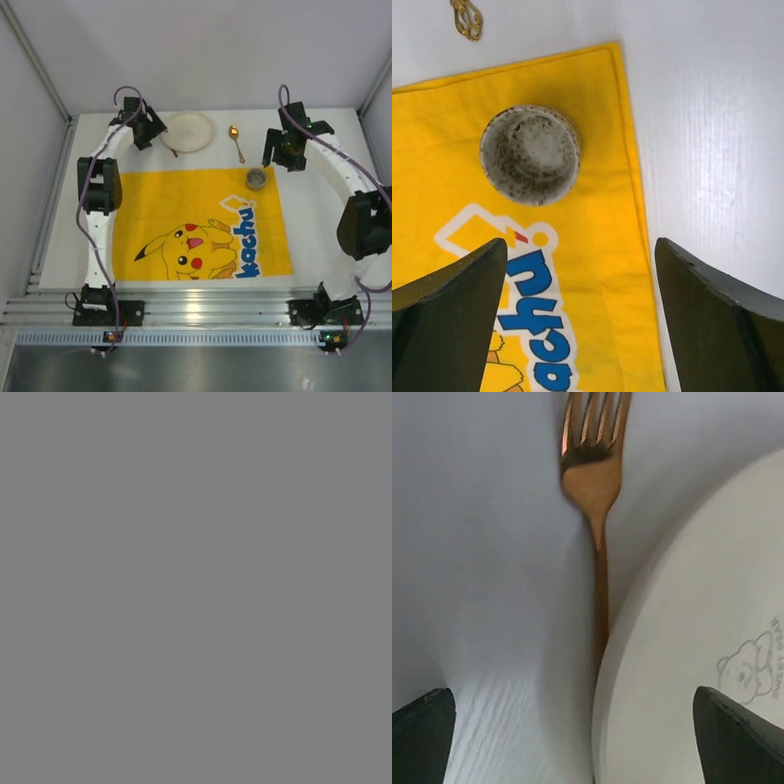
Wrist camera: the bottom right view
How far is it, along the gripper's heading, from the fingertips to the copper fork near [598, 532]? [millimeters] Something like 46 mm.
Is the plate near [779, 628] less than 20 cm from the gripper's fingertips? yes
